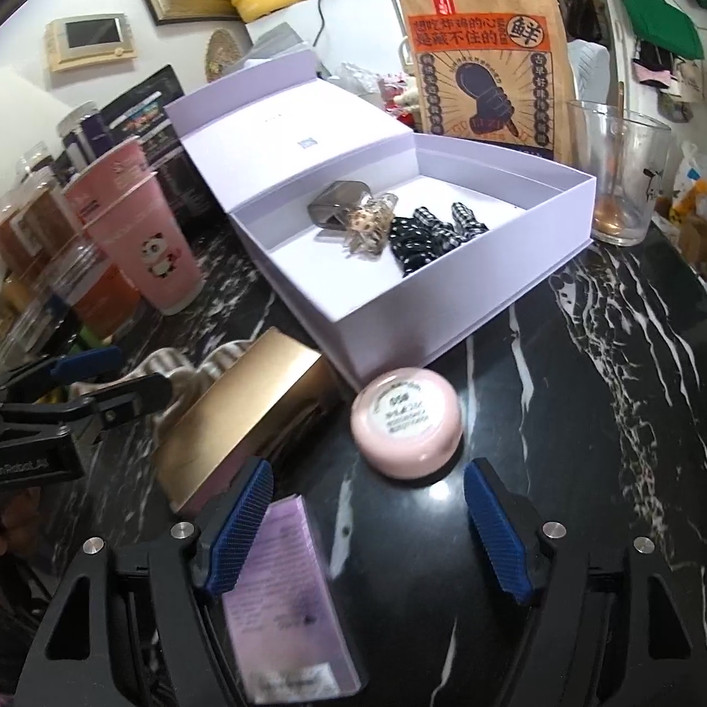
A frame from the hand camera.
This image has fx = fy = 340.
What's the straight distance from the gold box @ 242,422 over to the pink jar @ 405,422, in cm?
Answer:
~7.1 cm
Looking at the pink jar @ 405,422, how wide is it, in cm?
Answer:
~4.8 cm
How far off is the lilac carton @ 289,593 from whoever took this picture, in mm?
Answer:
~111 mm
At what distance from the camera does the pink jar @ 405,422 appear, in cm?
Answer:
~14.0 cm
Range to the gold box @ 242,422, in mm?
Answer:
~139 mm
